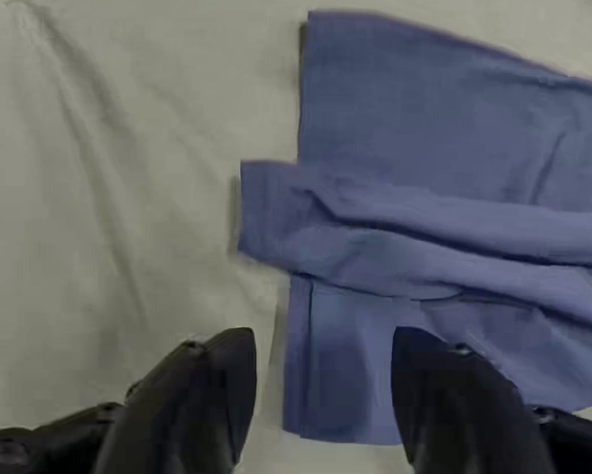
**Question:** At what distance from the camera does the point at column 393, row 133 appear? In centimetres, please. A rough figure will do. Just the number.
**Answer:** 19

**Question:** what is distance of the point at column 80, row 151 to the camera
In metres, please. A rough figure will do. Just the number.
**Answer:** 0.17

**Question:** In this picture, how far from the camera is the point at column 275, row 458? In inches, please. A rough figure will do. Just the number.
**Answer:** 5

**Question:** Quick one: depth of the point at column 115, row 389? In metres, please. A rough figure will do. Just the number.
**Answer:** 0.13

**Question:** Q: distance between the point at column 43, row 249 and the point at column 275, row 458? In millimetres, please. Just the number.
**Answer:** 158

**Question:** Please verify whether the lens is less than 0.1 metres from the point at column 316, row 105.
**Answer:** no

